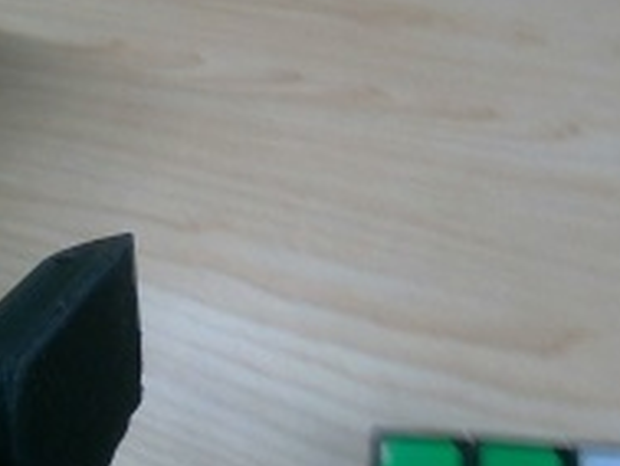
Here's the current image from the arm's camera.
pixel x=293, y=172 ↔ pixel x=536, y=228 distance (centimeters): 9.1
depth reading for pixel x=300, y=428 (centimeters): 20.3
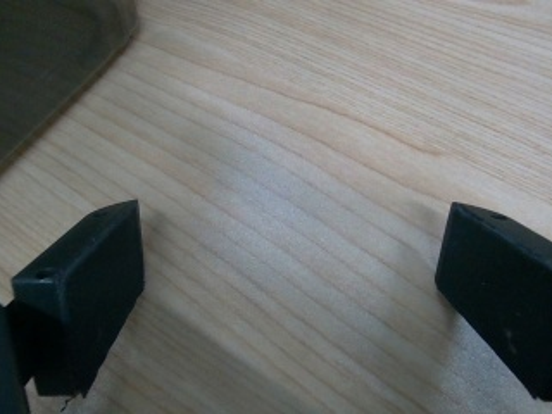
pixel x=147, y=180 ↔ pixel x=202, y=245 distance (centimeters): 2.8
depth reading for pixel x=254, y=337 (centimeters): 9.4
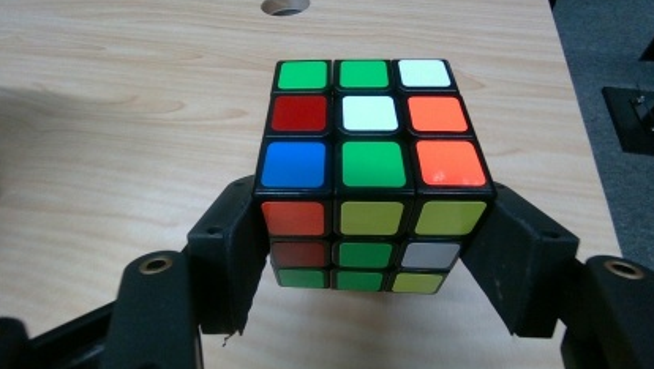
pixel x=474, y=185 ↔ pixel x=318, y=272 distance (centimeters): 5.0
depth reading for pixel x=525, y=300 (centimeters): 7.0
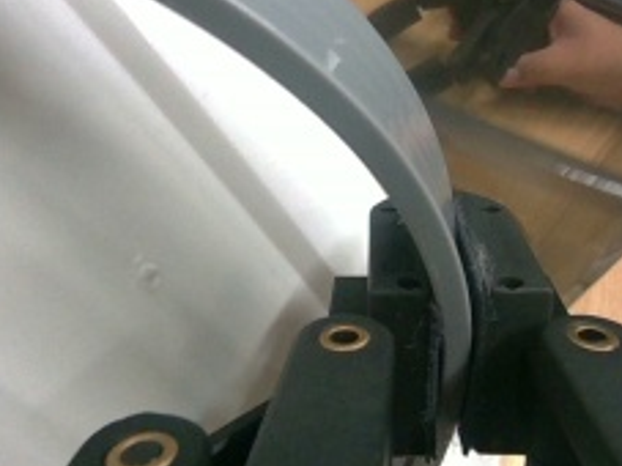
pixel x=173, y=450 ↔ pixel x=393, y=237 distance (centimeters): 5.1
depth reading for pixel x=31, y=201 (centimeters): 11.6
